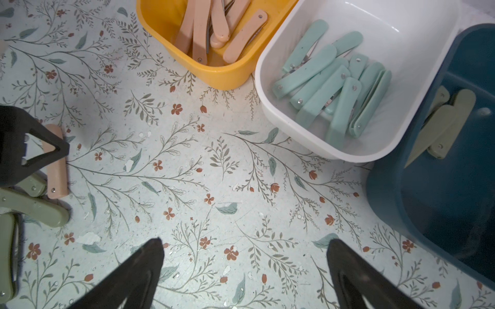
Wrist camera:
Suppose the image is mirrored so that its left and right trade places. Is the blue bin at column 434, row 200 then on the left or right side?
A: left B: right
A: left

To slide the adjoining white box at column 408, row 30 toward the centre of the photo, which side of it should I push, right or left?
A: right B: left
A: right

